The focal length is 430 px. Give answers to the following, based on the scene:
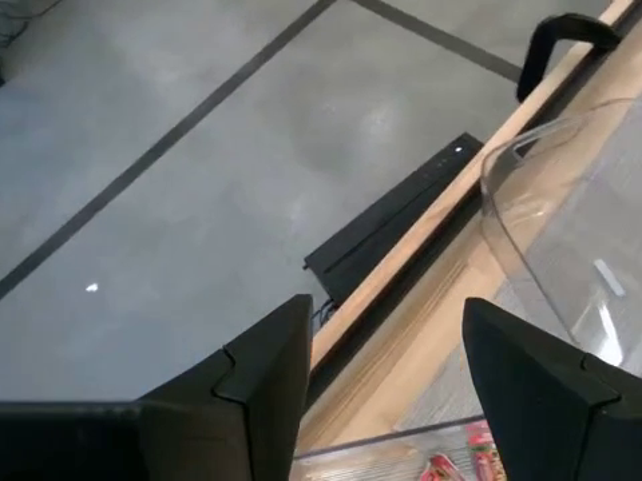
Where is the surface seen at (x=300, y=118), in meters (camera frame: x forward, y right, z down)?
(1.761, -0.080, -0.492)

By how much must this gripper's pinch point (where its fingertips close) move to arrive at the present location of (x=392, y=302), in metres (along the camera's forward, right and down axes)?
(0.338, 0.056, 0.045)

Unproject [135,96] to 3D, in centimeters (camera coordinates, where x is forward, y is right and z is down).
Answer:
(201.2, -82.7, -64.5)

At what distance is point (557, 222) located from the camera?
444mm

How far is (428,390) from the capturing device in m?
0.407

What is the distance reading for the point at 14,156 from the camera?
1.998m

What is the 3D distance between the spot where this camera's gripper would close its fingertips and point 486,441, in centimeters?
33.0

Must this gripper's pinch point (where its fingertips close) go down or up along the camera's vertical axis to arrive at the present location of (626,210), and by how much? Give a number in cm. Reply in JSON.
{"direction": "up", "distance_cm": 5.3}

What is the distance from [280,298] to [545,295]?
108.1cm

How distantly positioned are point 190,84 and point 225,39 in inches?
11.65

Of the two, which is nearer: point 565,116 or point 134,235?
point 565,116

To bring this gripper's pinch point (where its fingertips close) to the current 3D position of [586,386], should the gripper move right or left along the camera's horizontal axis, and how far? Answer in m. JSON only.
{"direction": "right", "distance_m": 0.019}

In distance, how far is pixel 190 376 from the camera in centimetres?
6.8

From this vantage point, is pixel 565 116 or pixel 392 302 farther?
pixel 565 116

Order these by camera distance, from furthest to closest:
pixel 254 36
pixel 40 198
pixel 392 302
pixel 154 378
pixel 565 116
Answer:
pixel 254 36, pixel 40 198, pixel 154 378, pixel 565 116, pixel 392 302

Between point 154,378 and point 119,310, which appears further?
point 119,310

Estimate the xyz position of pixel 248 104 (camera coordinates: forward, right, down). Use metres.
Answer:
(1.854, -0.303, -0.570)

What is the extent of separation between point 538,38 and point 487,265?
32.5 cm

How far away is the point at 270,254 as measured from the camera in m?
1.512

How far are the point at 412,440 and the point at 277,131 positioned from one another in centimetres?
151.9

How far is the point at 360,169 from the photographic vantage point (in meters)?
1.589

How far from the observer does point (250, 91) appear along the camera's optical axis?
6.178ft

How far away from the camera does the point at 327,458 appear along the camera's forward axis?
401 millimetres

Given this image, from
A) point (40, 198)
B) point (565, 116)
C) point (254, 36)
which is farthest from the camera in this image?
point (254, 36)

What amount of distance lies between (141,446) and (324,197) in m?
1.542

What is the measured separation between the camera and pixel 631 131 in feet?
1.556

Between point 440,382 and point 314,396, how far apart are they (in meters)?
0.123
